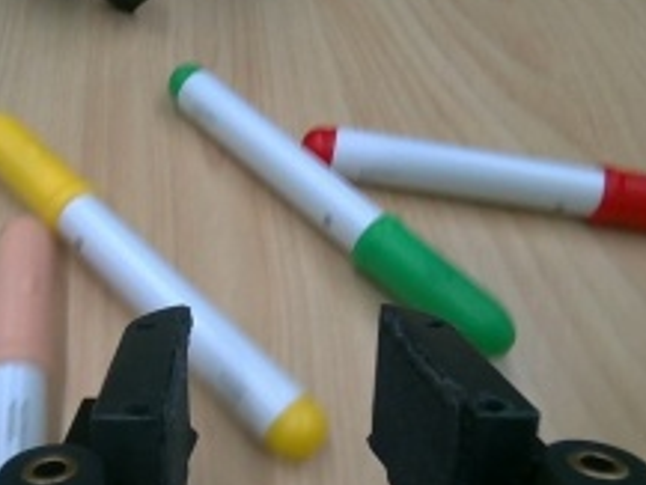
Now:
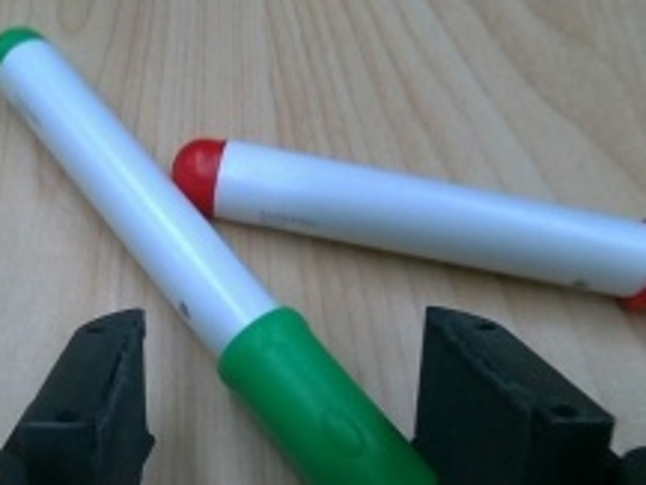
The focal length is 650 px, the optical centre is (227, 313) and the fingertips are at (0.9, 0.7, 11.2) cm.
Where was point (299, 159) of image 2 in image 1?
[382, 137]
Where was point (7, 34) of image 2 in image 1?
[180, 69]
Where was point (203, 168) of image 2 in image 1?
[323, 144]
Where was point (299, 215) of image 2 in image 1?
[384, 172]
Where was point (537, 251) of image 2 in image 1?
[533, 187]
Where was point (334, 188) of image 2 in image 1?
[408, 152]
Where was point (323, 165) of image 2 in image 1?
[398, 140]
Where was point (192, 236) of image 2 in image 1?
[327, 178]
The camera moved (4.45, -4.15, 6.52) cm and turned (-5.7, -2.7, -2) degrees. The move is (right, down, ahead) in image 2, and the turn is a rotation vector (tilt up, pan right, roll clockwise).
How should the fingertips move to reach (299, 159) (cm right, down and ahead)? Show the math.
Match in image 1: (382, 137)
Lens distortion: small
Without the rotation = (382, 137) rotated by (5.7, 2.7, 2) degrees = (428, 69)
Shift in x = 428 - 299 = 129 px
Pixels from centre = 428 - 227 = 201 px
Depth = (focal length × move right - pixels from centre × move ahead) / shift = (650 × 4.45 - 201 × 6.52) / 129 = (2892.5 - 1310.52) / 129 = 1581.98 / 129 = 12.3 cm
Right of the camera = (x - centre x) × depth / focal length = (299 - 227) × 12.3 / 650 = 1.4 cm
Down from the camera = (y - centre y) × depth / focal length = (159 - 313) × 12.3 / 650 = -2.9 cm
From the fingertips = (right, down, depth) - fingertips = (1.4, -2.9, 12.3) - (0.9, 0.7, 11.2) = (0.5, -3.6, 1.1) cm
If I closed now, would that point be between the fingertips? no
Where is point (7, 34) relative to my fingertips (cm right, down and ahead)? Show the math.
Match in image 1: (180, 69)
Lens distortion: small
Without the rotation = (180, 69) rotated by (5.7, 2.7, 2) degrees = (219, -8)
Shift in x = 219 - 7 = 212 px
Pixels from centre = 219 - 227 = -8 px
Depth = (focal length × move right - pixels from centre × move ahead) / shift = (650 × 4.45 - (-8) × 6.52) / 212 = (2892.5 - (-52.16)) / 212 = 2944.66 / 212 = 13.9 cm
Right of the camera = (x - centre x) × depth / focal length = (7 - 227) × 13.9 / 650 = -4.7 cm
Down from the camera = (y - centre y) × depth / focal length = (34 - 313) × 13.9 / 650 = -6.0 cm
From the fingertips = (right, down, depth) - fingertips = (-4.7, -6.0, 13.9) - (0.9, 0.7, 11.2) = (-5.6, -6.7, 2.7) cm
If I closed now, would that point be between the fingertips? no
